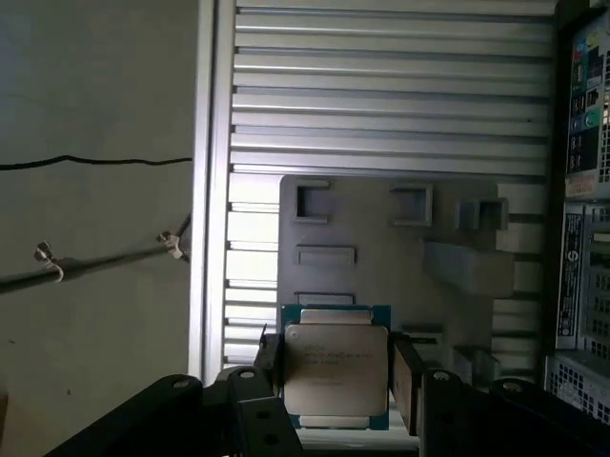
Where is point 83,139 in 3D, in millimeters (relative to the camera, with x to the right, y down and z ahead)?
(-731, -308, 1227)

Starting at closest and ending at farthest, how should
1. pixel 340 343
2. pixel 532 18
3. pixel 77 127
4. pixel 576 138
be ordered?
pixel 340 343, pixel 576 138, pixel 532 18, pixel 77 127

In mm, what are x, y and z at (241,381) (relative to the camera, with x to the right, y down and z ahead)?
(-19, 44, 112)

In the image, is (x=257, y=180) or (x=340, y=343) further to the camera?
(x=257, y=180)

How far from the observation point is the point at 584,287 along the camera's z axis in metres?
0.354

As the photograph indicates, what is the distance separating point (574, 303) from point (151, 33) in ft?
4.408

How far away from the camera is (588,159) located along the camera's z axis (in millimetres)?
328

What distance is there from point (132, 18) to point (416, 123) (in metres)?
1.217

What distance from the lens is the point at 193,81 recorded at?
3.969ft

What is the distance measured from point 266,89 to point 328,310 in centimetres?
28.8

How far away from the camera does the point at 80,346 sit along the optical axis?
1.244m

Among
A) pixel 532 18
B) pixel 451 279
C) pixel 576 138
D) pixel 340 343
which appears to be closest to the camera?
pixel 340 343

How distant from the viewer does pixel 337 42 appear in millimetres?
377

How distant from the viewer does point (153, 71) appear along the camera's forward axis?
1.212 meters

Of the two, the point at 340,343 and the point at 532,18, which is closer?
the point at 340,343

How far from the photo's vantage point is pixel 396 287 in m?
0.378

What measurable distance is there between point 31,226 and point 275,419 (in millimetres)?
1467

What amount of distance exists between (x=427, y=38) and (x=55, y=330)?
1.395 meters

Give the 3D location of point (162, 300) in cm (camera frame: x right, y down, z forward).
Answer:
(-46.8, 22.0, 122.7)

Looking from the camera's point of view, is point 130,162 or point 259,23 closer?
point 259,23

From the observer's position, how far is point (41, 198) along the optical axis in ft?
4.064

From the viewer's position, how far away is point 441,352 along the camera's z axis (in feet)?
1.242

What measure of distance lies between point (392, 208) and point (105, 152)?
1155 millimetres
